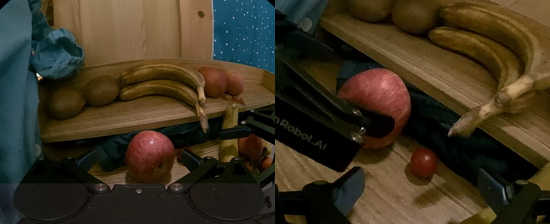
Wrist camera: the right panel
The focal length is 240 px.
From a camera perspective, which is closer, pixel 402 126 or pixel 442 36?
pixel 402 126

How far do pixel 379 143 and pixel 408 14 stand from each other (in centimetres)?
15.3

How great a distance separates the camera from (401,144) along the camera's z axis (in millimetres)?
233

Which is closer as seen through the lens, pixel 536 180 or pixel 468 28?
pixel 536 180

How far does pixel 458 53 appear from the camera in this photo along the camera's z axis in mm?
259

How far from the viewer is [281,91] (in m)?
0.089

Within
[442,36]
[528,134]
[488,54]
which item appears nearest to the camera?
[528,134]

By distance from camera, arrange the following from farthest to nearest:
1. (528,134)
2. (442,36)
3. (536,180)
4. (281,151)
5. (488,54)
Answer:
(442,36)
(488,54)
(281,151)
(528,134)
(536,180)

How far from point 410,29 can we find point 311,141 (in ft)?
0.679

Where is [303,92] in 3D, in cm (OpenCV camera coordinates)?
(-5.0, -0.9, 10.0)

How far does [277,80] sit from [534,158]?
0.572 feet

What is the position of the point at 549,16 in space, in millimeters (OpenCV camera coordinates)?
(152, -107, 220)

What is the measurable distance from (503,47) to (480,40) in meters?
0.027

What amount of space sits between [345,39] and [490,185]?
0.229m

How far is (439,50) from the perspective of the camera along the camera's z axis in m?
0.258

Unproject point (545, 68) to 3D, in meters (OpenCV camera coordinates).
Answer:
(0.104, -0.034, 0.164)

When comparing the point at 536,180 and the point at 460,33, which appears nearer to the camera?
the point at 536,180

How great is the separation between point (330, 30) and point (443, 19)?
14.3 cm

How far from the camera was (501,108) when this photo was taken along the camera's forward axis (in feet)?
0.552

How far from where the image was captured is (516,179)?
0.181m

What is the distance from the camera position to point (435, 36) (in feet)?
0.844

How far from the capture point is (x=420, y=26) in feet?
0.860

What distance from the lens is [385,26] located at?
0.288m
